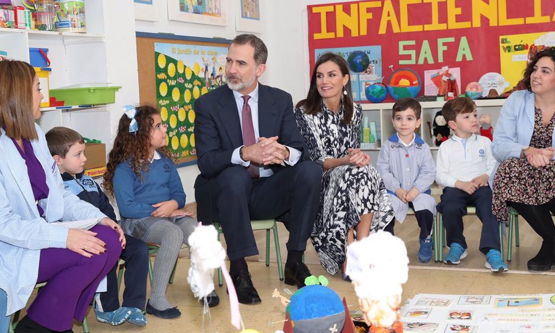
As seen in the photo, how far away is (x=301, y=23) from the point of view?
21.1 ft

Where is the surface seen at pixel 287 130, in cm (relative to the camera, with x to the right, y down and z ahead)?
(5, -18, 316)

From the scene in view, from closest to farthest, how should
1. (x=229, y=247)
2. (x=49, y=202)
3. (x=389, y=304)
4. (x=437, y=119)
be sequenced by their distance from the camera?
(x=389, y=304)
(x=49, y=202)
(x=229, y=247)
(x=437, y=119)

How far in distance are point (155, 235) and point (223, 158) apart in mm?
472

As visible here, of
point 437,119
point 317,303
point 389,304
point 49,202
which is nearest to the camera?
point 389,304

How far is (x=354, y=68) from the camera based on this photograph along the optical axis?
6.19 meters

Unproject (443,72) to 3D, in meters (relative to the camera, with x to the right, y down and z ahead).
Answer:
(1.54, -0.88, 5.89)

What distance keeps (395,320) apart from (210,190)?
1.86 meters

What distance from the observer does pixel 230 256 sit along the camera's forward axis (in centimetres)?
283

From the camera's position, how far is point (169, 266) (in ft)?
8.92

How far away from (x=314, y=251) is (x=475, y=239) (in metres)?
1.01

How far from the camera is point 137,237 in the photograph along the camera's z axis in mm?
2803

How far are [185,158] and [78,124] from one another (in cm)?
138

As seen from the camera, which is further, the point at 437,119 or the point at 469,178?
the point at 437,119

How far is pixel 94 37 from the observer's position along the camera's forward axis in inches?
155

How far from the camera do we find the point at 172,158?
3112 mm

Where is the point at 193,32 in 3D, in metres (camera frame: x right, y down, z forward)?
(-0.71, -1.12, 5.39)

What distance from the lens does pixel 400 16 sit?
6017 millimetres

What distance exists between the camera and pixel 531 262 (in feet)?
10.2

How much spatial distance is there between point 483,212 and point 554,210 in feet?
1.11

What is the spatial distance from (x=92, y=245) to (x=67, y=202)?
0.30 metres

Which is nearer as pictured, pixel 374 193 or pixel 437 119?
pixel 374 193

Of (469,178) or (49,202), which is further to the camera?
(469,178)
